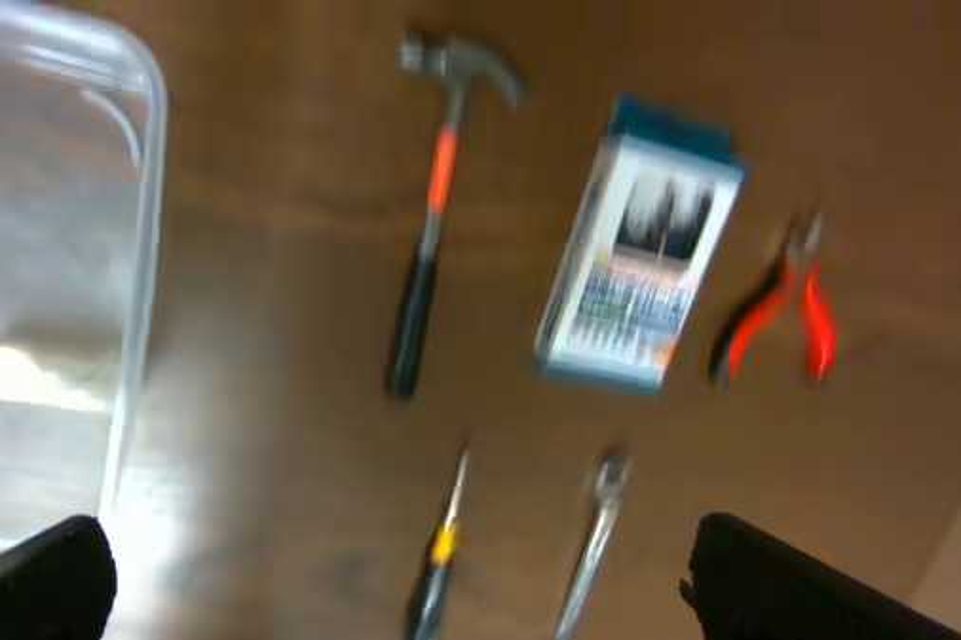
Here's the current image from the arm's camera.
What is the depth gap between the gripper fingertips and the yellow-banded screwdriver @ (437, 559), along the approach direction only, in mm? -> 211
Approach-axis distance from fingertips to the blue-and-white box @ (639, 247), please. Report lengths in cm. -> 24.5
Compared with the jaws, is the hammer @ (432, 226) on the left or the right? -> right
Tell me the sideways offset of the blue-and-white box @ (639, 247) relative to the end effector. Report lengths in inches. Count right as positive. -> 5.1
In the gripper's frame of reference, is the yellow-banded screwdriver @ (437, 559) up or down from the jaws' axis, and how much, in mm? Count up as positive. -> -204
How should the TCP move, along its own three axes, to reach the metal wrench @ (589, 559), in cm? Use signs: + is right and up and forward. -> 12.9, -22.7, 23.5
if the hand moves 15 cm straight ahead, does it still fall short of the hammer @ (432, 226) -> yes
